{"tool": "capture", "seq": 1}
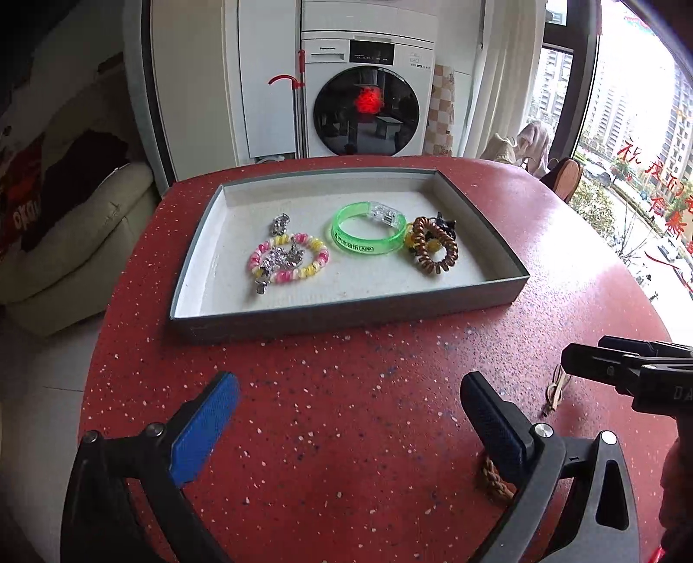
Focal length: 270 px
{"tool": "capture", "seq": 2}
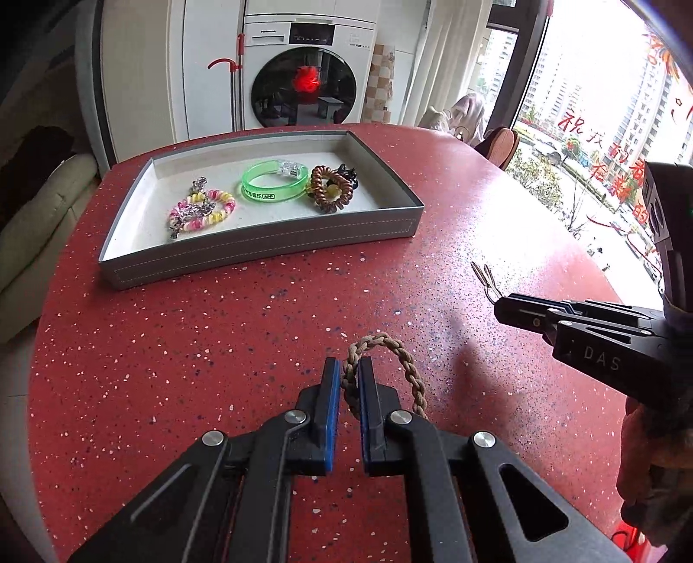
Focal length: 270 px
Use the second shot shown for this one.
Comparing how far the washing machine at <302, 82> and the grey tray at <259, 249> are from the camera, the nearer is the grey tray.
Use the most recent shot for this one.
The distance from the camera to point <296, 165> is 27.2 cm.
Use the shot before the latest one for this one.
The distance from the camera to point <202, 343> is 18.0 cm.
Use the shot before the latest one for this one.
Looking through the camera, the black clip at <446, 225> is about 25.6 cm away.
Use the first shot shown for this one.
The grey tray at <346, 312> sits 17.8 cm from the camera.
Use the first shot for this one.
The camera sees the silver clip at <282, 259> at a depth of 23.0 cm.
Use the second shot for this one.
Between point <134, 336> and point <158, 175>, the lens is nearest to point <134, 336>.
